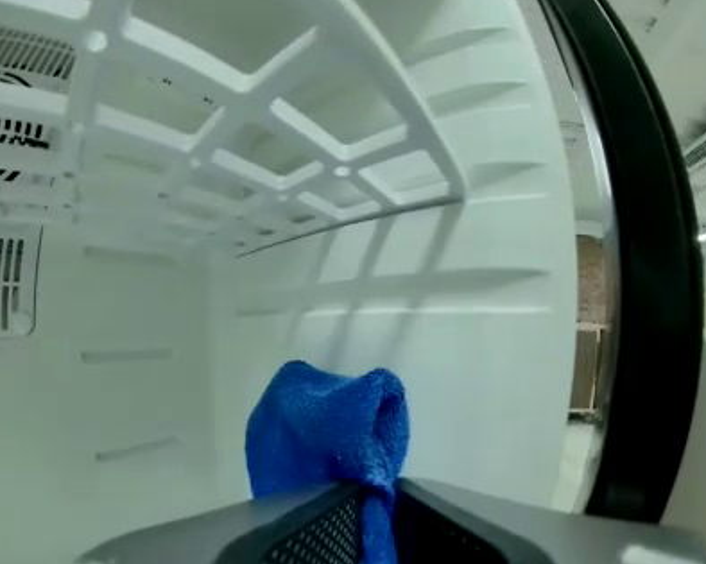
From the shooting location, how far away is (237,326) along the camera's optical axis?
0.571ft

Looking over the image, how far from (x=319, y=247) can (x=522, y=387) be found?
0.353 ft

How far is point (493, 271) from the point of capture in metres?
0.088

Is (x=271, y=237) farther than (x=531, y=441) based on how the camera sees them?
Yes

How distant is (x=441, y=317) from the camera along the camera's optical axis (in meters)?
0.095

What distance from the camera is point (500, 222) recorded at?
0.292 feet

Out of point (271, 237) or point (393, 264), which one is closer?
point (393, 264)

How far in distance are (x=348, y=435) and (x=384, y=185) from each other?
0.097 metres

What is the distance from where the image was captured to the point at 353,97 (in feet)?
0.460

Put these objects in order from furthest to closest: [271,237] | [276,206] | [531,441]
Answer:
[271,237], [276,206], [531,441]

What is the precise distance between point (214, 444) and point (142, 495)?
0.201ft

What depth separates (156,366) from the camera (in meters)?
0.148

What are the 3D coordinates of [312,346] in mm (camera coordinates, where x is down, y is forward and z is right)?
(31, 130, -20)

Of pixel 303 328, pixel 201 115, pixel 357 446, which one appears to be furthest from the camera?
pixel 201 115

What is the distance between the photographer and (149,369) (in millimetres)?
144

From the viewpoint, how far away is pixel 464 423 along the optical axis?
8.3cm

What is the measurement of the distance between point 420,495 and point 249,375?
0.409ft

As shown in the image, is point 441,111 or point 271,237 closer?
point 441,111

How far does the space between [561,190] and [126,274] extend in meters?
0.220

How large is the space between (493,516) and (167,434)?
0.627 feet

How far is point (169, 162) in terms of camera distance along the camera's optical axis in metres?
0.088

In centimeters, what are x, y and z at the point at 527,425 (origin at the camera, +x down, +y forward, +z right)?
(4.6, 7.2, 5.9)

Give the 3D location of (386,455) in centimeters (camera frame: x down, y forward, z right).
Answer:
(7.0, 9.4, 1.3)
